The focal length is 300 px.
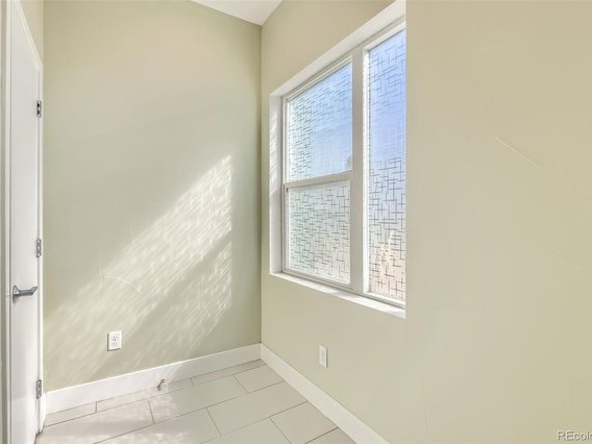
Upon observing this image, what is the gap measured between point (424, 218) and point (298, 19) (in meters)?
1.69

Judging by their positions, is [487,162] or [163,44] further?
[163,44]

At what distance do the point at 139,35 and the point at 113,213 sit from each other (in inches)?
48.7

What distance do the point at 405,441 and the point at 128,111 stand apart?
2.46 m

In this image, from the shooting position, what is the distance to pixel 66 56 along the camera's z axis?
1.84 metres

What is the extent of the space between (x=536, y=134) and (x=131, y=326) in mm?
2396

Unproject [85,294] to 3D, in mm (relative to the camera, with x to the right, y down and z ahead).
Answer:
(-1348, 465, 1929)

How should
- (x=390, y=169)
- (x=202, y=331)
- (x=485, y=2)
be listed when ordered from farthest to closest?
1. (x=202, y=331)
2. (x=390, y=169)
3. (x=485, y=2)

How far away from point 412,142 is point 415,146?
0.03 meters

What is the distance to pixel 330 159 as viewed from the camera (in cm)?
202

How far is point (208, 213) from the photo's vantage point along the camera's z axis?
7.72 ft

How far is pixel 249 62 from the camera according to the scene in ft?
8.34

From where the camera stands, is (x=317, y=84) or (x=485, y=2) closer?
(x=485, y=2)

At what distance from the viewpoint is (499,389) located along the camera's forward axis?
3.38ft

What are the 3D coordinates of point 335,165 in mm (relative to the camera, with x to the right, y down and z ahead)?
(253, -369, 1984)

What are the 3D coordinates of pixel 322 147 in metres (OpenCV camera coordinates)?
(0.18, -0.51, 2.11)

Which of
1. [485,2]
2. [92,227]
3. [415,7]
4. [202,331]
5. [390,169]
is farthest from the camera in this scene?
[202,331]

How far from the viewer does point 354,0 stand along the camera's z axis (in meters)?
1.61

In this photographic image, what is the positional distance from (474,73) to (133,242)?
6.92ft

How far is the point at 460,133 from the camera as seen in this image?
114 cm

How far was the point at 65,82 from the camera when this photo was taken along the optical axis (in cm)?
184

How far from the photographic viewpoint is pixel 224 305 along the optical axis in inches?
95.7

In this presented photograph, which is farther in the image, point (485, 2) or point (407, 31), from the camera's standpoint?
point (407, 31)
